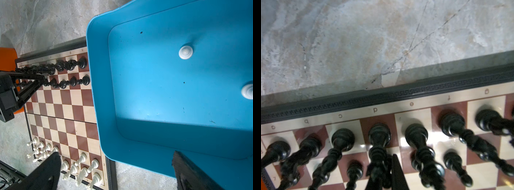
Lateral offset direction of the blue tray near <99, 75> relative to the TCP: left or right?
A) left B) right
A) left
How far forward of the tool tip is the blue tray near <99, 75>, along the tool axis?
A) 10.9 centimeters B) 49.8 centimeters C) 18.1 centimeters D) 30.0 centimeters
A) 10.9 centimeters
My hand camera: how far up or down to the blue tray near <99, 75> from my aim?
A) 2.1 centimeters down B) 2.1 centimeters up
B) 2.1 centimeters up
